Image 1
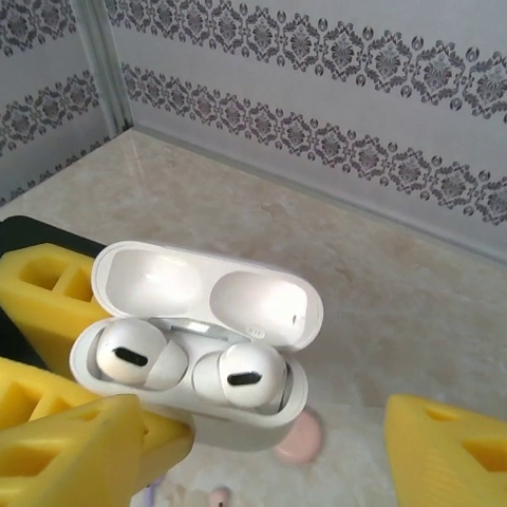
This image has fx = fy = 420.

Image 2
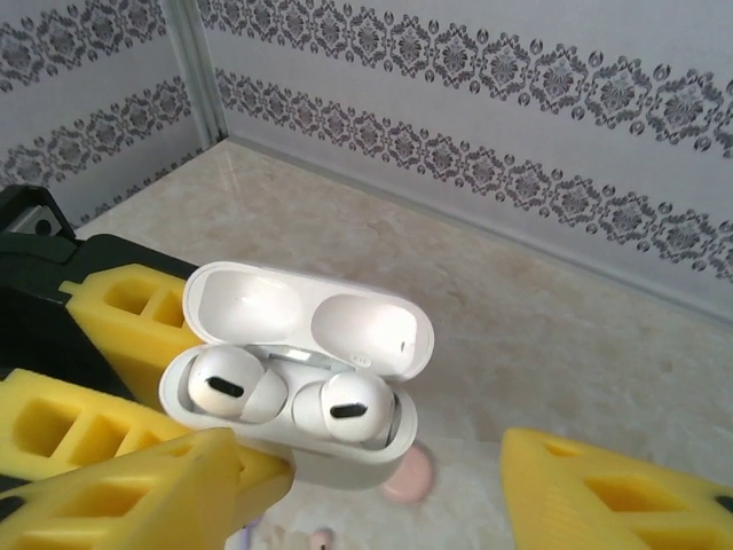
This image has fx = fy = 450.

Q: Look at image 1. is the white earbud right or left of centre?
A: left
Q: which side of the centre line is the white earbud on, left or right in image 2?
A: left
